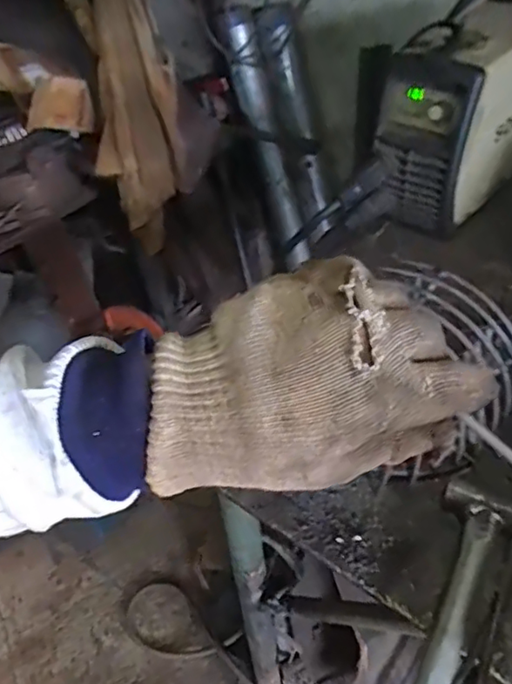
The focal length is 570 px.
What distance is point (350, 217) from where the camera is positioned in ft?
2.629

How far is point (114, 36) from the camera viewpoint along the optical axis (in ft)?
3.258

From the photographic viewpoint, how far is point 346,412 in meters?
0.228

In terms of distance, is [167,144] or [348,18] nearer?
[167,144]

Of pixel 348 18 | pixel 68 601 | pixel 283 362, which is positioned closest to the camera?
pixel 283 362

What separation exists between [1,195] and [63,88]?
0.876 ft

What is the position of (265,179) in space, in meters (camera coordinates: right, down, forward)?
(0.024, -0.410, 1.445)

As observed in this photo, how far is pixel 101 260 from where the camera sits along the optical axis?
1.772 metres

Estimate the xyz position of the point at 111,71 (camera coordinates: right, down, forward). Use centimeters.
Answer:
(-25.6, -47.8, 101.8)

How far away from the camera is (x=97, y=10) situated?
974 mm

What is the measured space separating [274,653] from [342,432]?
102.4cm

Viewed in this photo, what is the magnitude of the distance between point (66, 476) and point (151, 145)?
35.83 inches

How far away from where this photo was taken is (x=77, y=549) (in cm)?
153.3

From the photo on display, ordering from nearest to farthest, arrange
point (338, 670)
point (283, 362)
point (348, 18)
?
point (283, 362) < point (338, 670) < point (348, 18)

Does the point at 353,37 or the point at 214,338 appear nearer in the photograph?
the point at 214,338

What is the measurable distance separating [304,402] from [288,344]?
25 millimetres

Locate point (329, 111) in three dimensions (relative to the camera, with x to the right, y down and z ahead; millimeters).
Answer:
(175, -545, 1357)

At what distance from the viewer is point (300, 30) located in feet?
4.006

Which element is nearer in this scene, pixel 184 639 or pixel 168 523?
pixel 184 639

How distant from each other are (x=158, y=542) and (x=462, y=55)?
1251mm

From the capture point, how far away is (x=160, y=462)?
24.1 cm

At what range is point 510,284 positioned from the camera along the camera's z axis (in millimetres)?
722

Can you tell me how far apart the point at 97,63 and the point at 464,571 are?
983mm
